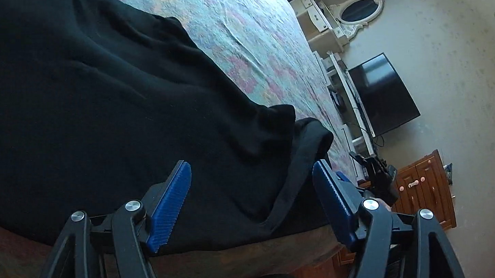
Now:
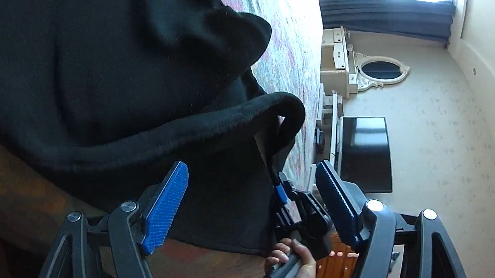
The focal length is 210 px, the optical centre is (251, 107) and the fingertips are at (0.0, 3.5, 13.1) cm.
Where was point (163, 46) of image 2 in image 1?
[257, 156]
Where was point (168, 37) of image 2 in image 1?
[256, 151]
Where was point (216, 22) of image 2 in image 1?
[267, 124]
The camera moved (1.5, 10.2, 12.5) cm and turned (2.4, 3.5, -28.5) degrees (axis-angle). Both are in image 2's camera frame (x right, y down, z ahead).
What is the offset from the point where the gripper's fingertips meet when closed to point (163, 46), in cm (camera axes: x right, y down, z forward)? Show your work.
In image 1: (257, 156)
Lens distortion: significant, but it mostly cancels in the depth
Corrected for the turn = (257, 156) rotated by (-2.4, -3.5, 28.5) degrees = (218, 159)
Disparity in y = 159 - 46 = 113 px
Pixels from centre = 159 - 107 = 52 px
Depth = (focal length * move down - pixels from centre * move ahead) / disparity = (210 * 10.2 - 52 * 12.5) / 113 = (2142 - 650) / 113 = 1492 / 113 = 13.2 cm
Right of the camera ≈ -6.1 cm
Down from the camera ≈ -4.2 cm
From the fingertips = (right, down, depth) - fingertips = (-6.1, -4.2, 13.2) - (0.0, 3.5, 13.1) = (-6.1, -7.7, 0.1) cm
Between the fingers? no
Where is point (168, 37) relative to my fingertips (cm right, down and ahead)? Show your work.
In image 1: (256, 151)
Lens distortion: significant, but it mostly cancels in the depth
Corrected for the turn = (256, 151) rotated by (-2.4, -3.5, 28.5) degrees = (220, 154)
Disparity in y = 154 - 37 = 117 px
Pixels from centre = 154 - 107 = 47 px
Depth = (focal length * move down - pixels from centre * move ahead) / disparity = (210 * 10.2 - 47 * 12.5) / 117 = (2142 - 587.5) / 117 = 1554.5 / 117 = 13.3 cm
Right of the camera ≈ -5.7 cm
Down from the camera ≈ -4.9 cm
From the fingertips = (right, down, depth) - fingertips = (-5.7, -4.9, 13.3) - (0.0, 3.5, 13.1) = (-5.7, -8.4, 0.2) cm
Between the fingers? no
